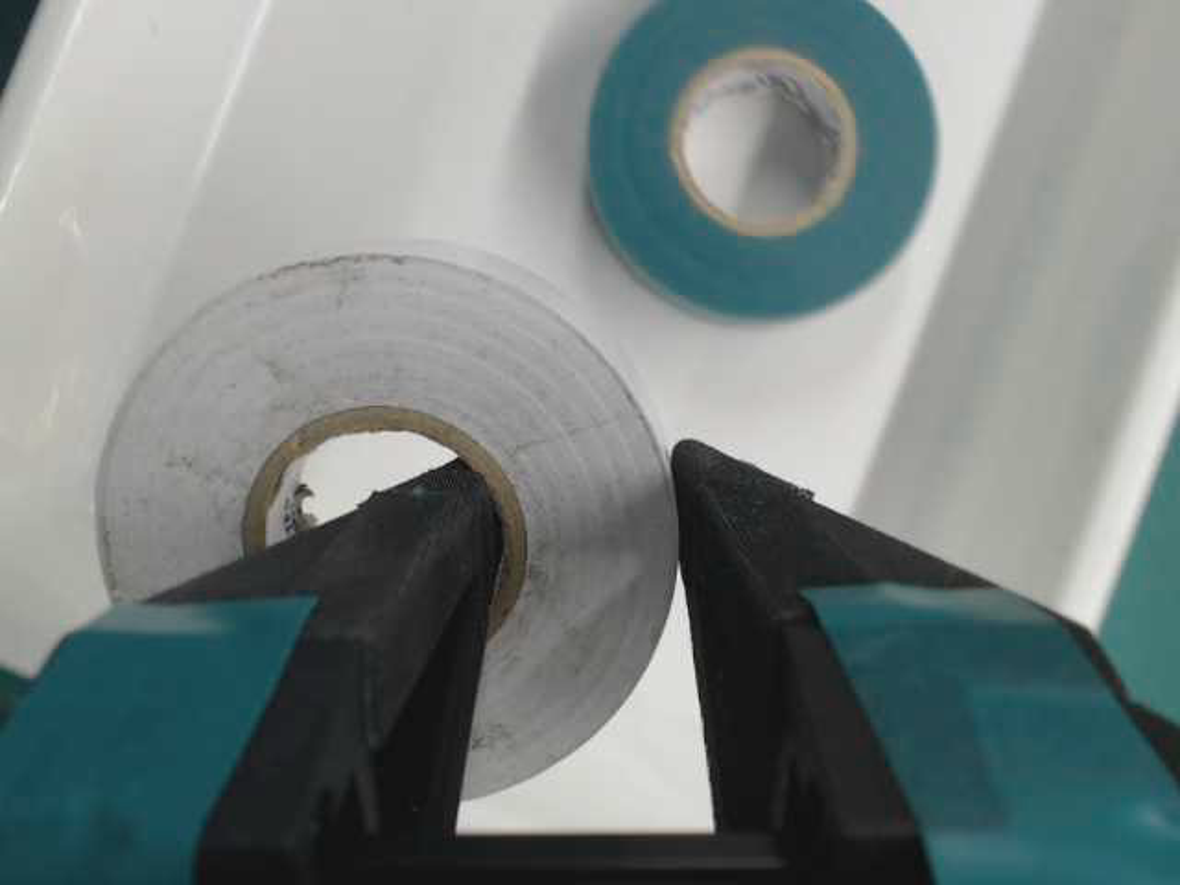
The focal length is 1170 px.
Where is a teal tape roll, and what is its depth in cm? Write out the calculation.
Pixel: (830, 56)
Edge pixels: (590, 158), (933, 158)
Span in the image = 933 - 590 = 343 px
Real span: about 6.9 cm
Distance from the camera = focal length * real span / span in the image = 1170 * 6.9 / 343 = 23.5 cm
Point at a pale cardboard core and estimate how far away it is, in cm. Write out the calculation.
Pixel: (764, 128)
Edge pixels: (672, 142), (856, 142)
Span in the image = 856 - 672 = 184 px
Real span: about 3.7 cm
Distance from the camera = focal length * real span / span in the image = 1170 * 3.7 / 184 = 23.5 cm
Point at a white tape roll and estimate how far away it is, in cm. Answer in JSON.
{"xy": [452, 340], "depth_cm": 13.2}
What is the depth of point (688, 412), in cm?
25.2
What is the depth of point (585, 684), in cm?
14.6
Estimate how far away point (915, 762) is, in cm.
7.4
